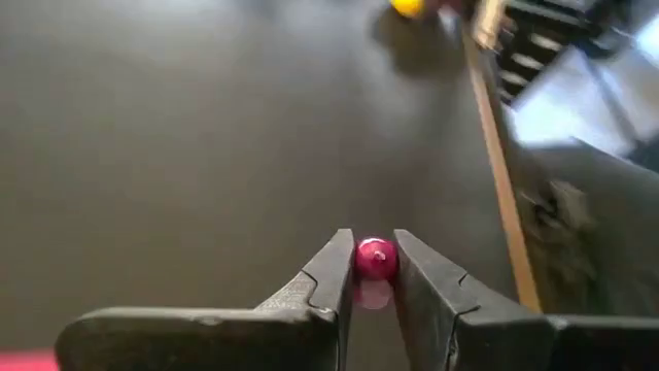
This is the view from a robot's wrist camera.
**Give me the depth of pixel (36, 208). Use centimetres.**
About 26 centimetres.

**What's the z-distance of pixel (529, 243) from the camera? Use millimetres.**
358 millimetres or so.

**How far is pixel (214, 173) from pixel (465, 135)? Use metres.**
That's roughly 0.30 metres.

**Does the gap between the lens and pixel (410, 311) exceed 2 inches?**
yes

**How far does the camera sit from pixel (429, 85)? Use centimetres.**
Approximately 45 centimetres.

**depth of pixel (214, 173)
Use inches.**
It's 12 inches away.

